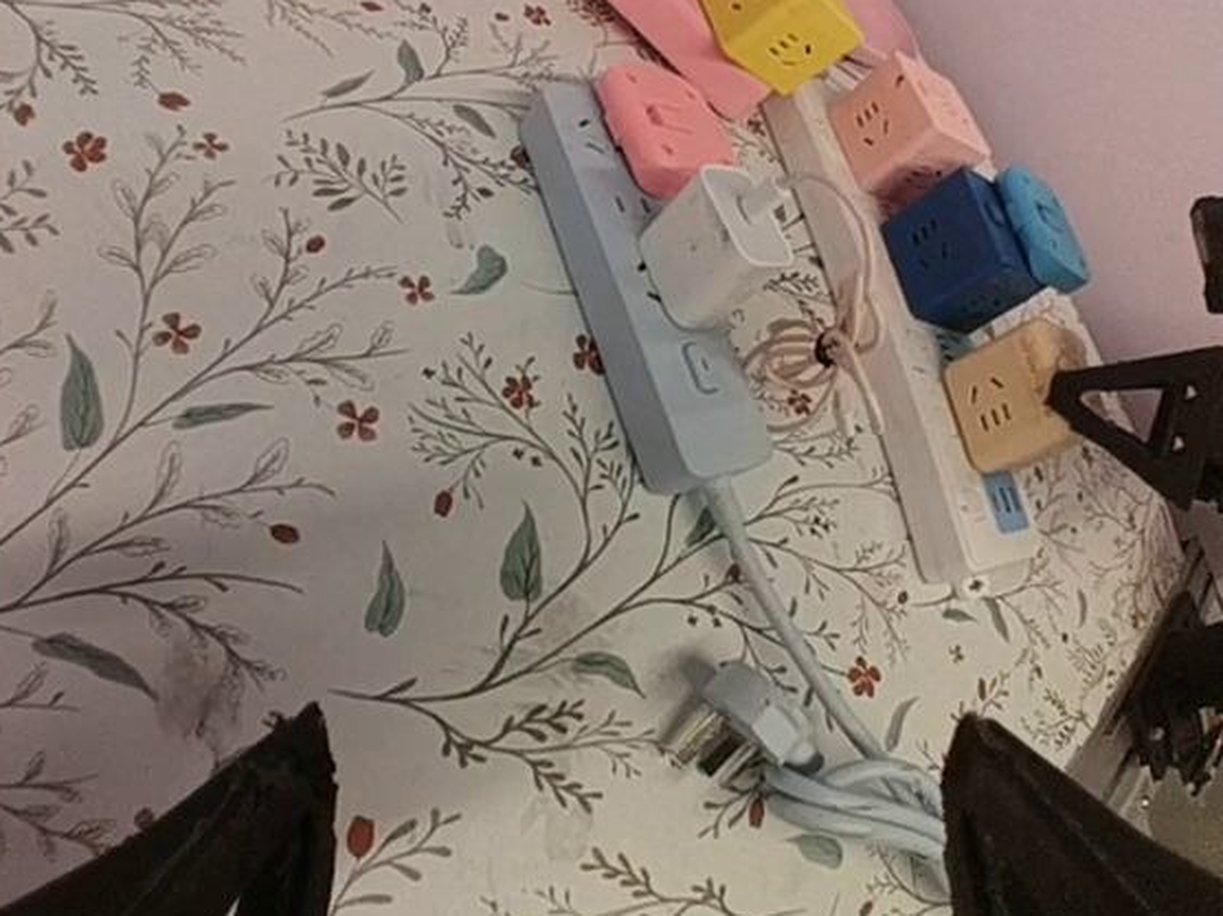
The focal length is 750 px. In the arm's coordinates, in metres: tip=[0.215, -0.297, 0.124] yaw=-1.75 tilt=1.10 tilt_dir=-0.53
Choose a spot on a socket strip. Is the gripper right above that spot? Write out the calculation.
Socket strip: at (967, 519)
Going straight down, the gripper lands at: (403, 771)
Gap right in the picture ≈ 0.229 m
Gap up in the picture ≈ 0.107 m
Picture right, in the arm's axes = (cos(yaw), sin(yaw)) = (cos(-1.75), sin(-1.75)) = (-0.178, -0.984)
Picture up, in the arm's axes = (-sin(yaw), cos(yaw)) = (0.984, -0.178)
Move = gap right · picture right + gap up · picture up = 0.229 · (-0.178, -0.984) + 0.107 · (0.984, -0.178) = (0.065, -0.244) m
New position = tip + move = (0.215, -0.297) + (0.065, -0.244) = (0.280, -0.541) m
Length of the move = √(0.065² + (-0.244)²) = 0.253 m
Lined up (within 0.02 m)? 0.253 ≥ 0.02, so no
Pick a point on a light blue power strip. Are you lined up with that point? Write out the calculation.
Light blue power strip: at (694, 427)
Going straight down, the gripper lands at: (403, 771)
Gap right in the picture ≈ 0.079 m
Gap up in the picture ≈ 0.115 m
Picture right, in the arm's axes = (cos(yaw), sin(yaw)) = (cos(-1.75), sin(-1.75)) = (-0.178, -0.984)
Picture up, in the arm's axes = (-sin(yaw), cos(yaw)) = (0.984, -0.178)
Move = gap right · picture right + gap up · picture up = 0.079 · (-0.178, -0.984) + 0.115 · (0.984, -0.178) = (0.099, -0.098) m
New position = tip + move = (0.215, -0.297) + (0.099, -0.098) = (0.314, -0.395) m
Length of the move = √(0.099² + (-0.098)²) = 0.139 m
Lined up (within 0.02 m)? 0.139 ≥ 0.02, so no
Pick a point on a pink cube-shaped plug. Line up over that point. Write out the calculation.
Pink cube-shaped plug: at (903, 126)
Going straight down, the gripper lands at: (403, 771)
Gap right in the picture ≈ 0.188 m
Gap up in the picture ≈ 0.299 m
Picture right, in the arm's axes = (cos(yaw), sin(yaw)) = (cos(-1.75), sin(-1.75)) = (-0.178, -0.984)
Picture up, in the arm's axes = (-sin(yaw), cos(yaw)) = (0.984, -0.178)
Move = gap right · picture right + gap up · picture up = 0.188 · (-0.178, -0.984) + 0.299 · (0.984, -0.178) = (0.261, -0.238) m
New position = tip + move = (0.215, -0.297) + (0.261, -0.238) = (0.476, -0.535) m
Length of the move = √(0.261² + (-0.238)²) = 0.353 m
Lined up already (within 0.02 m)? 0.353 ≥ 0.02, so no
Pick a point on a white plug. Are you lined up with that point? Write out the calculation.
White plug: at (710, 255)
Going straight down, the gripper lands at: (403, 771)
Gap right in the picture ≈ 0.063 m
Gap up in the picture ≈ 0.159 m
Picture right, in the arm's axes = (cos(yaw), sin(yaw)) = (cos(-1.75), sin(-1.75)) = (-0.178, -0.984)
Picture up, in the arm's axes = (-sin(yaw), cos(yaw)) = (0.984, -0.178)
Move = gap right · picture right + gap up · picture up = 0.063 · (-0.178, -0.984) + 0.159 · (0.984, -0.178) = (0.145, -0.090) m
New position = tip + move = (0.215, -0.297) + (0.145, -0.090) = (0.360, -0.387) m
Length of the move = √(0.145² + (-0.090)²) = 0.171 m
Lined up (within 0.02 m)? 0.171 ≥ 0.02, so no
